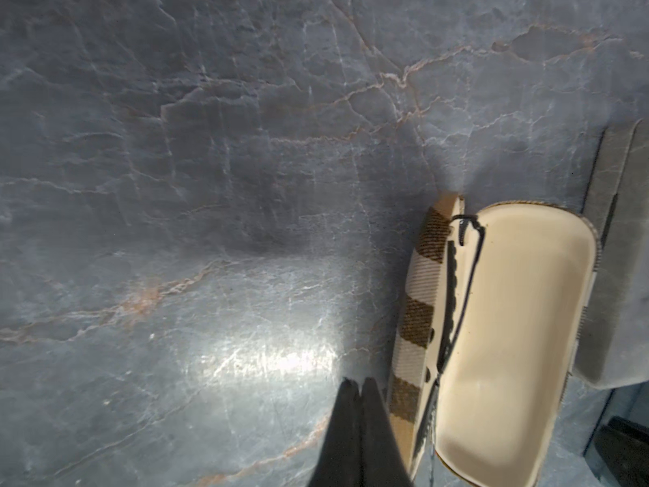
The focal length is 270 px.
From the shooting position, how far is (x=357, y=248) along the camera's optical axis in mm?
141

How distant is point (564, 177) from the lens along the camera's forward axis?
16.2 centimetres

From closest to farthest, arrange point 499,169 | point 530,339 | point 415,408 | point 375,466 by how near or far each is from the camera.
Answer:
point 375,466 < point 415,408 < point 530,339 < point 499,169

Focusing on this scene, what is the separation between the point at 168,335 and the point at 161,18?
0.393 feet

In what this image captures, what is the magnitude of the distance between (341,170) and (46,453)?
0.174 metres

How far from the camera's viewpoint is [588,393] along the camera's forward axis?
0.212 metres

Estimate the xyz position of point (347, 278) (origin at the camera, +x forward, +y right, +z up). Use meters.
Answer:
(0.144, 0.013, -0.017)

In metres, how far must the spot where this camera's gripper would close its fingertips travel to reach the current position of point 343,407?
0.017

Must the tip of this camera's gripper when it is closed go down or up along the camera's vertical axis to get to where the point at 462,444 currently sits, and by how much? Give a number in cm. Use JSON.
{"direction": "down", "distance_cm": 5.5}

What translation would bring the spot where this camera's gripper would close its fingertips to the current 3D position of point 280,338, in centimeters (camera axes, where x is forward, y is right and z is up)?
(4.8, -3.1, 0.4)

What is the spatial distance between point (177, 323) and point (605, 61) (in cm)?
27.5

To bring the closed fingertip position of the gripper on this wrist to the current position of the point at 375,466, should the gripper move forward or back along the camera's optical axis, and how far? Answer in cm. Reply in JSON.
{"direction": "back", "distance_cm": 3.4}

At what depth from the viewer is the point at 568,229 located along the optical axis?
11.6 cm

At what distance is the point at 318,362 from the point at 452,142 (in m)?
0.132

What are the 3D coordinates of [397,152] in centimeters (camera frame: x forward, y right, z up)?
(13.5, 3.7, 4.3)

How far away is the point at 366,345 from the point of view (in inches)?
6.10

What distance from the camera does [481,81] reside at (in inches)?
5.35

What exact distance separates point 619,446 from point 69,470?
0.245 metres

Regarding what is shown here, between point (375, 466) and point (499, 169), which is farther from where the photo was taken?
point (499, 169)

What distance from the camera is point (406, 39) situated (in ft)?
0.408

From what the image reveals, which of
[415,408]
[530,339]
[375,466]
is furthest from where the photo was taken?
[530,339]

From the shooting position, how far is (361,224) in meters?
0.139

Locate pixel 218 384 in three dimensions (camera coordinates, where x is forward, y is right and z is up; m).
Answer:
(0.141, -0.051, -0.065)

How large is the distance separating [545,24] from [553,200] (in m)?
0.094

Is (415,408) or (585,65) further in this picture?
(585,65)

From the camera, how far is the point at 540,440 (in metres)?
0.130

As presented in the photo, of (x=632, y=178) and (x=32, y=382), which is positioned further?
(x=632, y=178)
